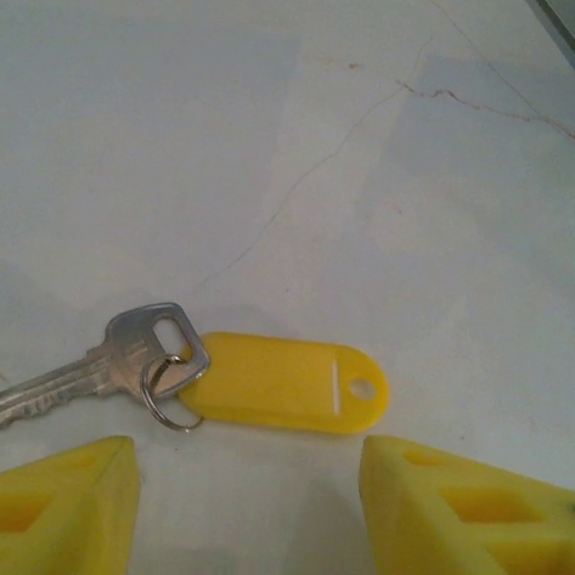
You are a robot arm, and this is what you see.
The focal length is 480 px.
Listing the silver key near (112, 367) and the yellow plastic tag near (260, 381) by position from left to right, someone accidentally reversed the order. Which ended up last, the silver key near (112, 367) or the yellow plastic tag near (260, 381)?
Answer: the silver key
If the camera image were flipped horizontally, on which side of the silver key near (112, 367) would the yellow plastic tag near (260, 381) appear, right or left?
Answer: left
